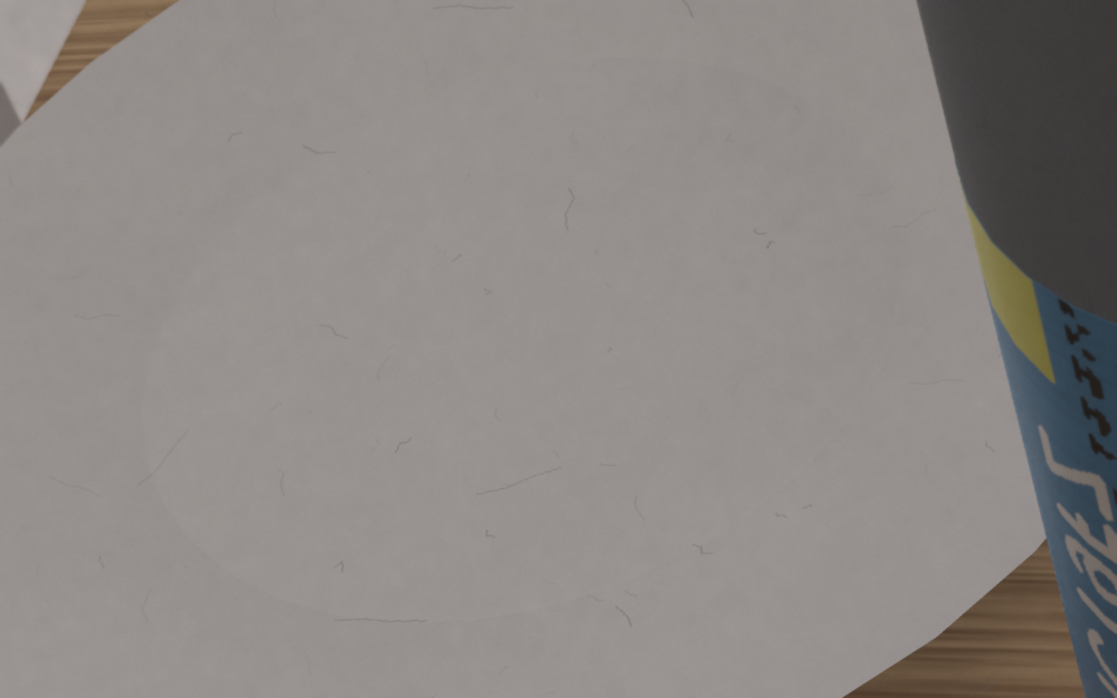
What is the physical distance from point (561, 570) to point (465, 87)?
14.0 centimetres

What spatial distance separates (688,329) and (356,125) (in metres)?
0.10

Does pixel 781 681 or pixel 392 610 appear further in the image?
pixel 392 610

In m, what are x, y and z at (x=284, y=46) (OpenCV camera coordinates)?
(-0.057, -0.063, 0.685)

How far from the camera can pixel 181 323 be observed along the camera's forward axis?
64.2 cm

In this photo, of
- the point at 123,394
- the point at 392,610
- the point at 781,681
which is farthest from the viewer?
the point at 123,394

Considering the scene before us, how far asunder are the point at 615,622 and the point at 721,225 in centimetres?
10.0

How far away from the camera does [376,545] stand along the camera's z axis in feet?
1.92

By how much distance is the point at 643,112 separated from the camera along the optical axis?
650mm

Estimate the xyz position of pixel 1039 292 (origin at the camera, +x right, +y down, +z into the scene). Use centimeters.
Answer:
(5.4, -0.6, 36.9)

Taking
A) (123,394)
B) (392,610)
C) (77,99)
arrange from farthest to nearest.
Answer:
(77,99) > (123,394) > (392,610)

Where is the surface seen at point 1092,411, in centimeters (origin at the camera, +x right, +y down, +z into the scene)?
(6.1, 0.7, 37.7)

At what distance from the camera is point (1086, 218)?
351mm

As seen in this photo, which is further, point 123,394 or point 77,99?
point 77,99

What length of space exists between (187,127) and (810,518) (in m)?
0.18

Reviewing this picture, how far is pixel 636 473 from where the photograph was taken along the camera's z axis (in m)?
0.58

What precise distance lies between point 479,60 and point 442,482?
11.8 centimetres

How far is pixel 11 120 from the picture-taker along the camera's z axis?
4.232ft

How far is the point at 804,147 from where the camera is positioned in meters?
0.63

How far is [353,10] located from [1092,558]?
1.050ft

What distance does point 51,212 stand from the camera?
664 millimetres

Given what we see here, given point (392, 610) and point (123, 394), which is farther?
point (123, 394)

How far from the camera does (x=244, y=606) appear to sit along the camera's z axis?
1.901 ft
